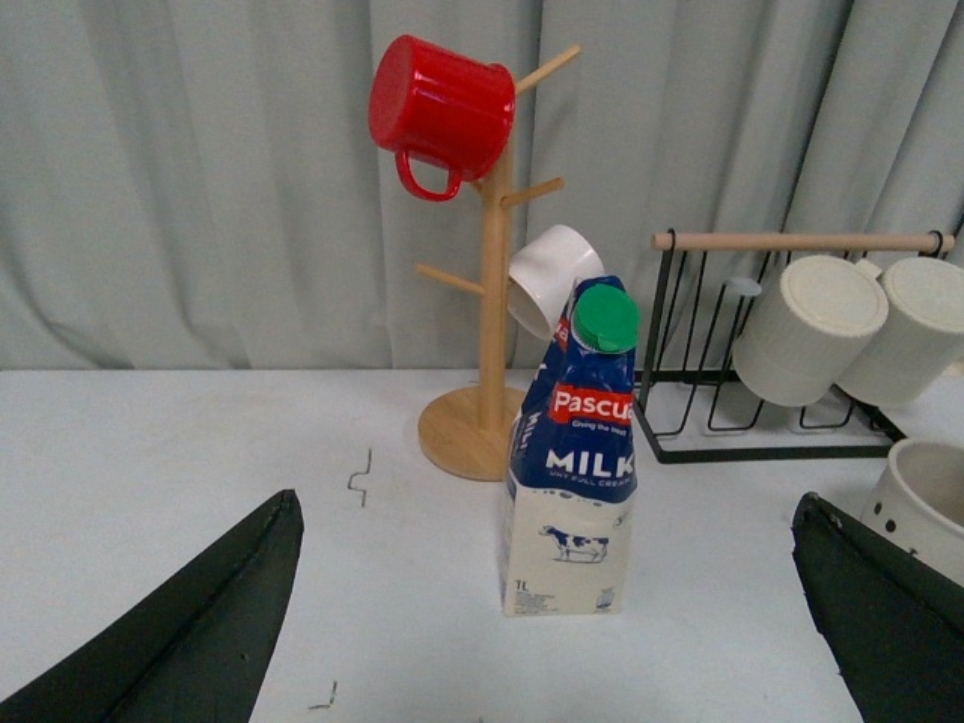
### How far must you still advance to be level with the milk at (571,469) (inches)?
6.2 in

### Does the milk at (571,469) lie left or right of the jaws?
right

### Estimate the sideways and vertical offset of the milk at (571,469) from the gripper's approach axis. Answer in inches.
right: 1.4 in / down: 4.8 in

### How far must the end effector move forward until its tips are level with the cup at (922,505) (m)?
0.184 m

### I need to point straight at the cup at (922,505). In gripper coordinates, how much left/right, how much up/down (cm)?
right: 24.9 cm / down: 17.2 cm

